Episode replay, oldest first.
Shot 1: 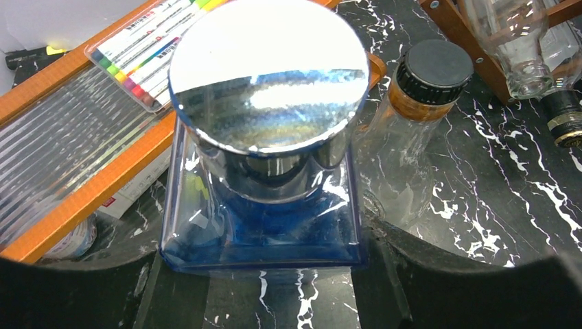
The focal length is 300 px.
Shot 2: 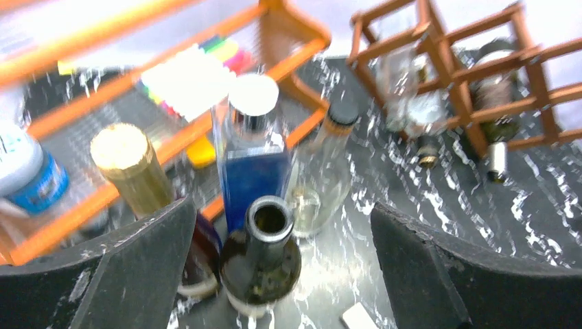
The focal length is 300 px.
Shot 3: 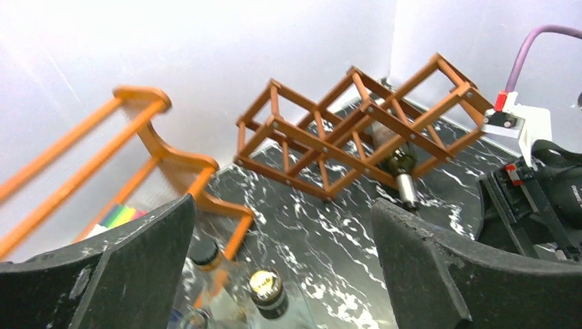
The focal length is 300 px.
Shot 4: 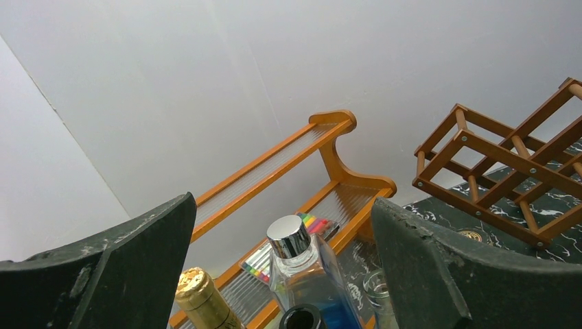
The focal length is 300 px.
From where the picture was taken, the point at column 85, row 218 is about 22.4 inches away.
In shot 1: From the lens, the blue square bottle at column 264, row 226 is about 3.2 inches away.
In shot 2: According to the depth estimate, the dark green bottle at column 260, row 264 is 8.5 inches from the camera.
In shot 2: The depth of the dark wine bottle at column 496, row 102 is 20.6 inches.
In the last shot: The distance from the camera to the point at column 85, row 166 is 24.7 inches.
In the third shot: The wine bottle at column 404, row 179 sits 22.2 inches from the camera.
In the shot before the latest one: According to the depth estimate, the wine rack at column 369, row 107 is 18.3 inches from the camera.
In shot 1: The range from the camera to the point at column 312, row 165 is 2.7 inches.
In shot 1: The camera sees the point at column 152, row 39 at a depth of 10.1 inches.
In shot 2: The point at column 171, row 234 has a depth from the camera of 4.8 inches.
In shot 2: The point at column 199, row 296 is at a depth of 15.3 inches.
